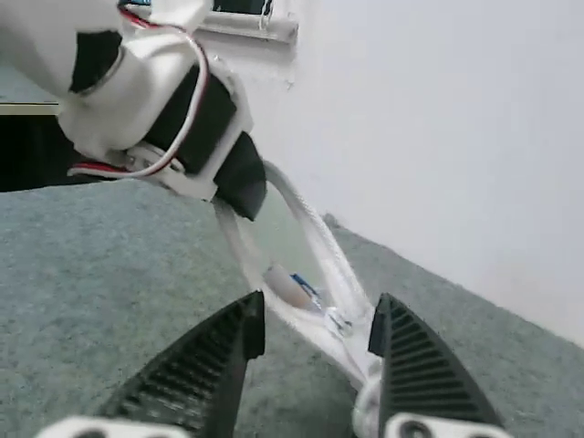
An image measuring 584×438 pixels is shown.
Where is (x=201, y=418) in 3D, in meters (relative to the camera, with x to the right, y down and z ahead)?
(-0.019, 0.038, 0.080)

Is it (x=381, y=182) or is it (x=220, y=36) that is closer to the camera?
(x=381, y=182)

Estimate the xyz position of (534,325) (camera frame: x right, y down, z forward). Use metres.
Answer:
(0.239, 0.108, 0.421)

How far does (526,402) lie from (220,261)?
0.30 m

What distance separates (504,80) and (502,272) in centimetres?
20.3

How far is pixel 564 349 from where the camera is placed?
0.39 m

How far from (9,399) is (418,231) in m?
0.43

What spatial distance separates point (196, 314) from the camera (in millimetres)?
358

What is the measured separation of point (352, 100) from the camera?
57.5cm

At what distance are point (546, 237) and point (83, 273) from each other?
17.75 inches

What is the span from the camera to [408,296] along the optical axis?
43.0cm

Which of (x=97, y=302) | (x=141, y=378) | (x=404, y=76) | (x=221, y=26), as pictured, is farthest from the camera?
(x=221, y=26)

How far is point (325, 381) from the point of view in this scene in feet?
1.01

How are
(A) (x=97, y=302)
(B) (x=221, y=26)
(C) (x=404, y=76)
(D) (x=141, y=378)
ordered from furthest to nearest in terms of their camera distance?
(B) (x=221, y=26), (C) (x=404, y=76), (A) (x=97, y=302), (D) (x=141, y=378)

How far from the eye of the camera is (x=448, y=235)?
0.49 m

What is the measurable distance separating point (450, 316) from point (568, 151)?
0.19 m

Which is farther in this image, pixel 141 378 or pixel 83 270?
pixel 83 270

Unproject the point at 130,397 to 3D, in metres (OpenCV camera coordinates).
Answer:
(-0.034, 0.035, 0.082)

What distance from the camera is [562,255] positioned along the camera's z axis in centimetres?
40.2

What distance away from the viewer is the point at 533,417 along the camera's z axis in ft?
1.00

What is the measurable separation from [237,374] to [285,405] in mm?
199

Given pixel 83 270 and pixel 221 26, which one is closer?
pixel 83 270

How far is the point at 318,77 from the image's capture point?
0.61m
